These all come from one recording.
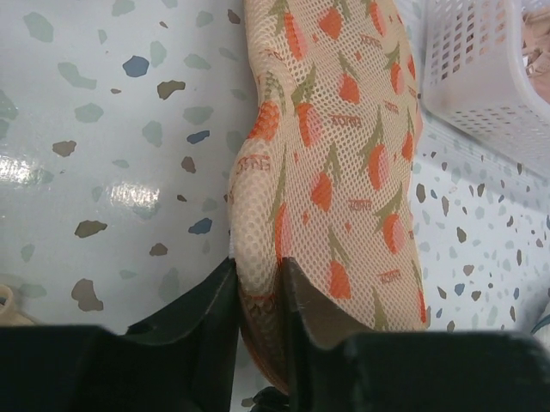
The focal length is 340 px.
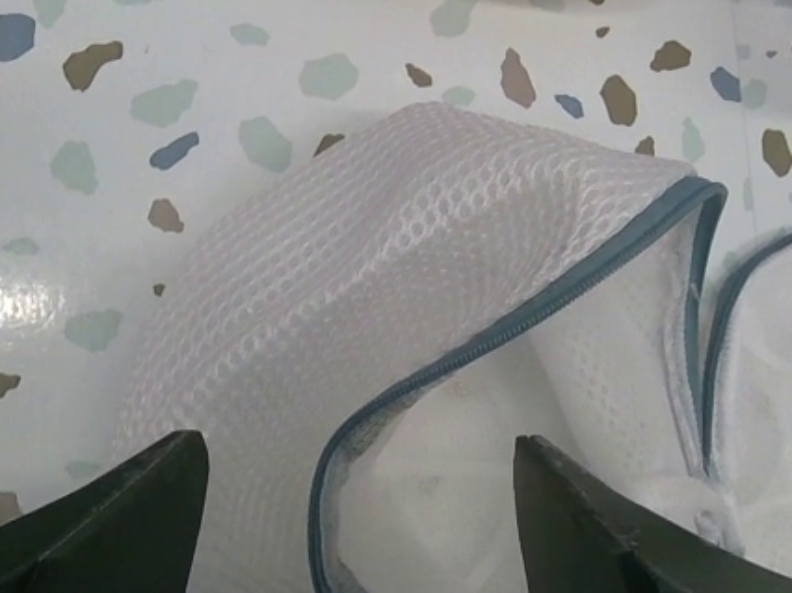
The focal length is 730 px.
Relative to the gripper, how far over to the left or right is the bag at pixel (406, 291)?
right: 1.0 centimeters
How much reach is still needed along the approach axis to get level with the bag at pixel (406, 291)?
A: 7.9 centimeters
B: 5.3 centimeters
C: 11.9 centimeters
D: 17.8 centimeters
B
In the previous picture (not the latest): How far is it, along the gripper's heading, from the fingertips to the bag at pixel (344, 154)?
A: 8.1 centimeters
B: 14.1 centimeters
A
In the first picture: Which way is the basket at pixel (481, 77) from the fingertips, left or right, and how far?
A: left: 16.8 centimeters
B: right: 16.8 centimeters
B
